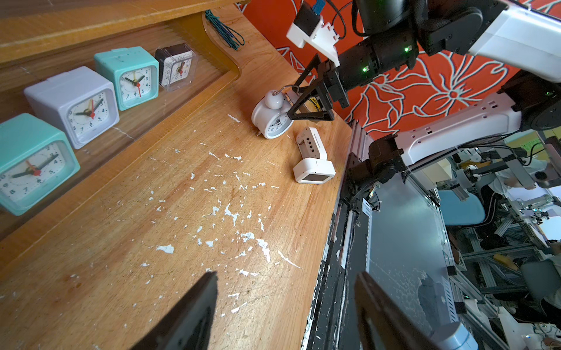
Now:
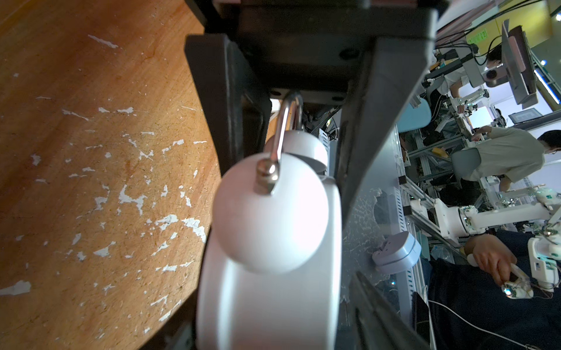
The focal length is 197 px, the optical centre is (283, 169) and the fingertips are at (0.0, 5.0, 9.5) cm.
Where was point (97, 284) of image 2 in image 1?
[203, 265]
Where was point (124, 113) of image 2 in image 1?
[236, 159]
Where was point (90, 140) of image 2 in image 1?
[217, 171]
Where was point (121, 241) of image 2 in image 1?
[220, 240]
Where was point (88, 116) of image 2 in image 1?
[219, 157]
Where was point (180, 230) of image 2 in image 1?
[254, 246]
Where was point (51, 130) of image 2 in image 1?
[202, 161]
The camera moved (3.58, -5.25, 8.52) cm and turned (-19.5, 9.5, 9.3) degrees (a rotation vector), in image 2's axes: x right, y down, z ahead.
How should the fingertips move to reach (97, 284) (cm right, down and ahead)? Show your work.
Match in image 1: (203, 265)
Lens distortion: small
With the camera's turn undone = (203, 265) rotated by (19.5, -9.5, -9.3) degrees = (185, 209)
Parallax in x = 185 − 97 = 88 px
Pixels from centre = 185 − 283 = -98 px
Depth = (focal length × move right − pixels from centre × move ahead) ÷ parallax = (197 × 3.58 − (-98) × 8.52) ÷ 88 = (705.26 − (-834.96)) ÷ 88 = 1540.22 ÷ 88 = 17.5 cm
Right of the camera ≈ -16.6 cm
Down from the camera ≈ 9.7 cm
From the fingertips = (right, down, depth) − fingertips = (-16.6, 9.7, 17.5) − (0.0, 5.0, 9.5) = (-16.6, 4.7, 8.0) cm
Between the fingers? no
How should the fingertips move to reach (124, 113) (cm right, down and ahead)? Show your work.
Match in image 1: (236, 159)
Lens distortion: small
With the camera's turn undone = (236, 159) rotated by (19.5, -9.5, -9.3) degrees = (187, 97)
Parallax in x = 187 − 124 = 63 px
Pixels from centre = 187 − 283 = -96 px
Depth = (focal length × move right − pixels from centre × move ahead) ÷ parallax = (197 × 3.58 − (-96) × 8.52) ÷ 63 = (705.26 − (-817.92)) ÷ 63 = 1523.18 ÷ 63 = 24.2 cm
Right of the camera ≈ -19.6 cm
Down from the camera ≈ -6.5 cm
From the fingertips = (right, down, depth) − fingertips = (-19.6, -6.5, 24.2) − (0.0, 5.0, 9.5) = (-19.6, -11.5, 14.7) cm
Between the fingers? no
